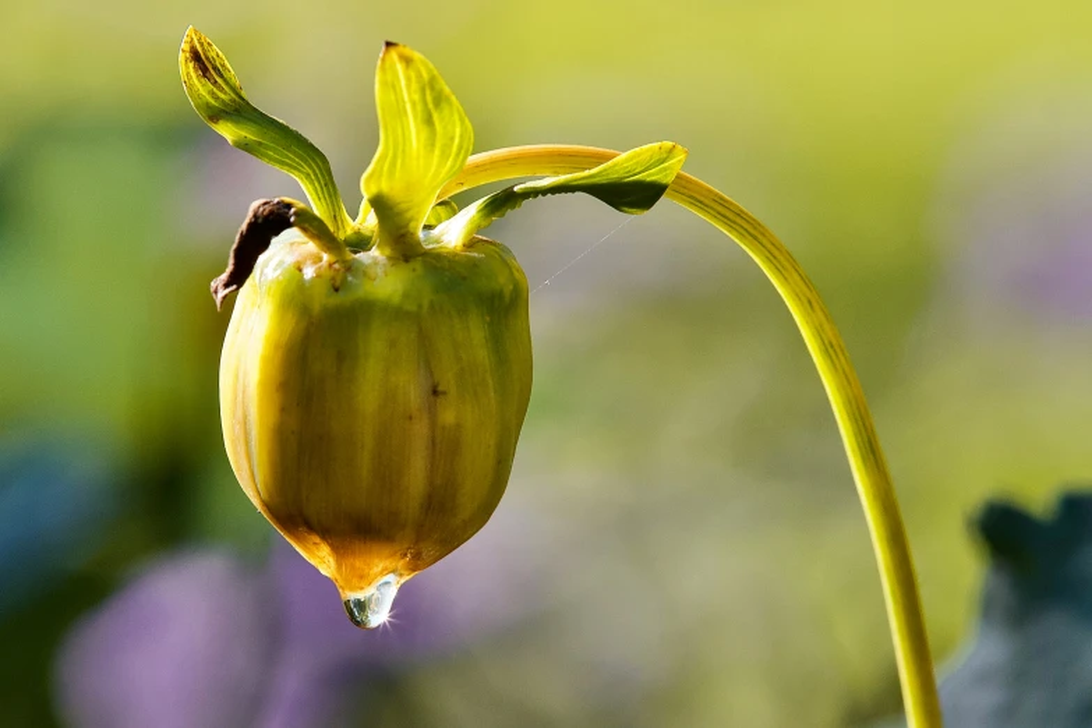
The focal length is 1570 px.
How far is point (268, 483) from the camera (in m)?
0.108
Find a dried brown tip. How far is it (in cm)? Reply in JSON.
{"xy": [251, 244], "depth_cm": 10.7}
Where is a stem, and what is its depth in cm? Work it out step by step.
Location: (829, 375)
Opposite edges: (607, 149), (942, 723)
Span in pixels = √((942 - 607)² + (723 - 149)²) = 665 px
True span ≈ 5.4 cm
Distance from the camera = focal length · true span / span in pixels = 1570 · 5.4 / 665 = 12.7 cm
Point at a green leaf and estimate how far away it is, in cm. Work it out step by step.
Location: (600, 182)
Opposite edges: (435, 229), (684, 159)
Span in pixels = √((684 - 435)² + (229 - 159)²) = 259 px
True span ≈ 1.9 cm
Distance from the camera = focal length · true span / span in pixels = 1570 · 1.9 / 259 = 11.5 cm
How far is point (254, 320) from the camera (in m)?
0.109
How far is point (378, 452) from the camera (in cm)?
10.7
